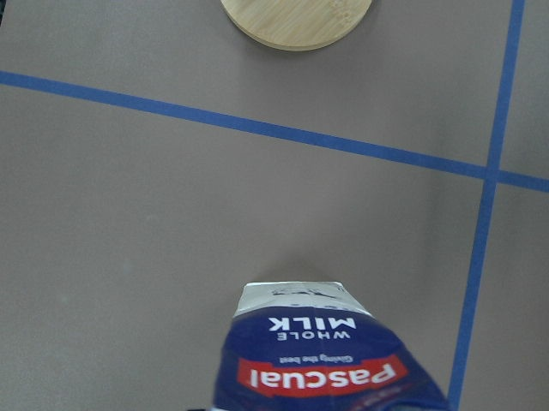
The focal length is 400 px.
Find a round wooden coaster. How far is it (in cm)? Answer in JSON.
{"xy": [286, 25], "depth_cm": 30.0}
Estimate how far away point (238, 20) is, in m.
0.300
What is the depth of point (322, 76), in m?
0.311
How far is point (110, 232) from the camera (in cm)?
30.2
